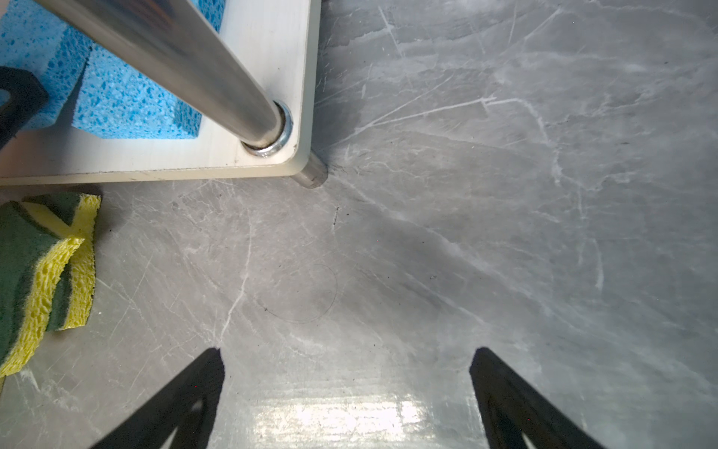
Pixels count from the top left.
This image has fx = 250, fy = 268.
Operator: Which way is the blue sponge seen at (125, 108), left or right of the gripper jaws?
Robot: I'd say left.
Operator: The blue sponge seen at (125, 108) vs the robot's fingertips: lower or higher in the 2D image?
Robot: In the 2D image, the blue sponge seen at (125, 108) appears higher than the robot's fingertips.
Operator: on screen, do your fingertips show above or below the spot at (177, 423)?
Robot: In the picture, the fingertips are above the spot at (177, 423).
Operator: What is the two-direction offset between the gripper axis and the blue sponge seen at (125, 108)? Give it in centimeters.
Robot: It's 12.2cm to the left and 7.5cm up.
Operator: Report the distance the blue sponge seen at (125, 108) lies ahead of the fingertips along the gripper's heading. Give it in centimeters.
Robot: It's 9.0cm.
